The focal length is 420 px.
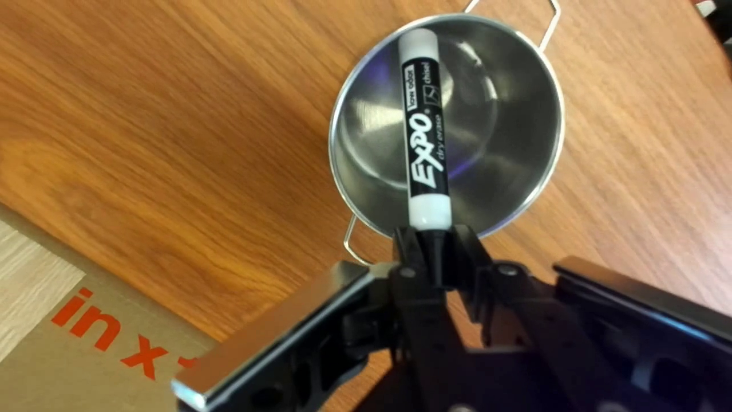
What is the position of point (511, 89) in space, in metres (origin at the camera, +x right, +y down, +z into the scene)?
(0.071, -0.057, 0.204)

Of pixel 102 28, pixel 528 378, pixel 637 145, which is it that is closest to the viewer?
pixel 528 378

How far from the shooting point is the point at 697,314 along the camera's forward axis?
0.100 metres

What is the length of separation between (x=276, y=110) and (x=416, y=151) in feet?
0.297

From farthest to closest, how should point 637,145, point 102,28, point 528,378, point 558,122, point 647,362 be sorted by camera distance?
1. point 637,145
2. point 102,28
3. point 558,122
4. point 647,362
5. point 528,378

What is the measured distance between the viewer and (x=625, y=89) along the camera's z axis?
0.237 m

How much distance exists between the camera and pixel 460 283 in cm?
15.7

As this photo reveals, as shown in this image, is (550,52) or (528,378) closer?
(528,378)

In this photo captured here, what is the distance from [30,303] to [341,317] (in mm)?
207

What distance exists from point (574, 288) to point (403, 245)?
0.056m

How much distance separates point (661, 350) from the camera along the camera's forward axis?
0.103 m

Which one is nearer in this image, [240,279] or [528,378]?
[528,378]

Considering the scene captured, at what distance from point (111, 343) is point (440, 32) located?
0.811 feet

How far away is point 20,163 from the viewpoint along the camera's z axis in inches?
9.22

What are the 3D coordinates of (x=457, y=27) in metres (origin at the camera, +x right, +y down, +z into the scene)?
(0.040, -0.078, 0.184)

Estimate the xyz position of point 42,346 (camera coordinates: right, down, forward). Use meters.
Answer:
(-0.165, 0.072, 0.214)

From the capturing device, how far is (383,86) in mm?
224

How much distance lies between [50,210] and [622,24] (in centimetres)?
33.7

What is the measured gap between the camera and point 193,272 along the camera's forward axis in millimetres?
267

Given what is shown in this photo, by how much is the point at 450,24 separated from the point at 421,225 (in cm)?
8.5

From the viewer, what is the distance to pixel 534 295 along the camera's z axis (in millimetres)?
110

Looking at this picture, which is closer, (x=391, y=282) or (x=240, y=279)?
(x=391, y=282)

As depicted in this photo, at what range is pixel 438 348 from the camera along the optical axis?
0.281 ft
